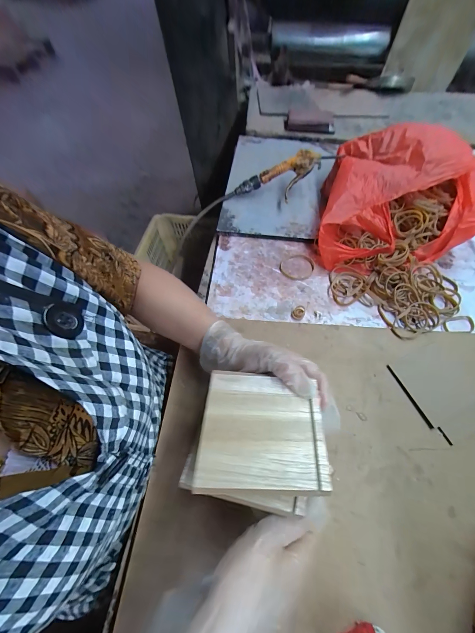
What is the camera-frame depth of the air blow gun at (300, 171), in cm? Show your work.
Opposite edges: (230, 193), (339, 155)
Real size across the line of sight ≈ 25.0 cm
Apparent size = √((339 - 230)² + (193 - 155)²) = 115 px
Focal length ≈ 240 px
Depth = focal length · real size / apparent size = 240 · 25.0 / 115 = 52.2 cm
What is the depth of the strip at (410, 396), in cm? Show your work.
Opposite edges: (386, 365), (433, 429)
Real size across the line of sight ≈ 11.8 cm
Apparent size = √((433 - 386)² + (429 - 365)²) = 79 px
Depth = focal length · real size / apparent size = 240 · 11.8 / 79 = 35.8 cm
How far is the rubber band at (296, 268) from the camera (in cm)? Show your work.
Opposite edges: (278, 267), (314, 267)
Real size across the line of sight ≈ 7.0 cm
Apparent size = 314 - 278 = 36 px
Depth = focal length · real size / apparent size = 240 · 7.0 / 36 = 46.7 cm
